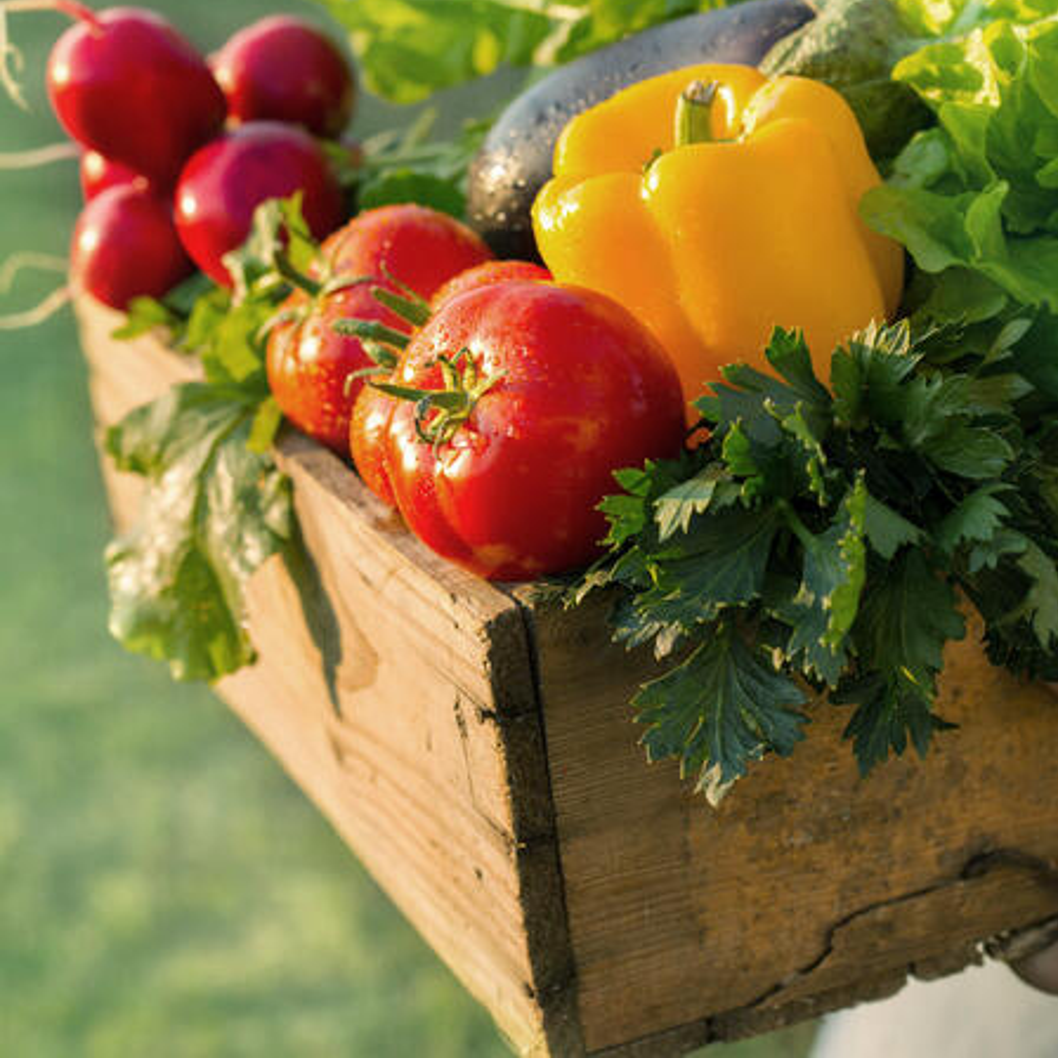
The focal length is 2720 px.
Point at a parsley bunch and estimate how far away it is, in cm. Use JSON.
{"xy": [863, 537], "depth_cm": 59.3}
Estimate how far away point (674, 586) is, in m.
0.600
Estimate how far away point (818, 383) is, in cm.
61.8
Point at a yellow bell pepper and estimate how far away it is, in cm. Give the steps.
Pixel: (719, 216)
Edge pixels: (553, 164), (898, 268)
Size in pixels = sqrt((898 - 553)^2 + (268 - 164)^2) = 360 px
True size ≈ 8.8 cm
Distance = focal length * true size / size in pixels = 2720 * 8.8 / 360 = 66.5 cm
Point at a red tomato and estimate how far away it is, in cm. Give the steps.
Pixel: (527, 423)
Edge pixels: (433, 549), (615, 303)
Size in pixels = sqrt((615 - 433)^2 + (549 - 303)^2) = 306 px
True size ≈ 7.1 cm
Distance = focal length * true size / size in pixels = 2720 * 7.1 / 306 = 63.1 cm
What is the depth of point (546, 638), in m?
0.625
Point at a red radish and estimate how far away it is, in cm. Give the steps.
Pixel: (249, 187)
Edge pixels: (178, 225), (322, 154)
Size in pixels = sqrt((322 - 178)^2 + (225 - 154)^2) = 161 px
True size ≈ 4.9 cm
Distance = focal length * true size / size in pixels = 2720 * 4.9 / 161 = 82.8 cm
